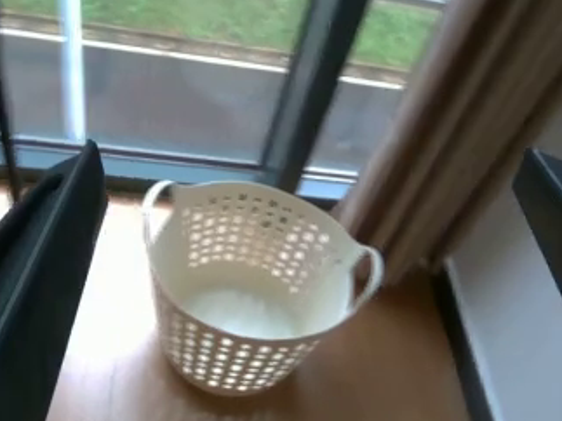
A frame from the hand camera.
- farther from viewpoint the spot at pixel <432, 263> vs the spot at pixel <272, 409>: the spot at pixel <432, 263>
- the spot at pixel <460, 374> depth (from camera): 4.6 feet
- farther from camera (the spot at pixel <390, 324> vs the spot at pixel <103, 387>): the spot at pixel <390, 324>
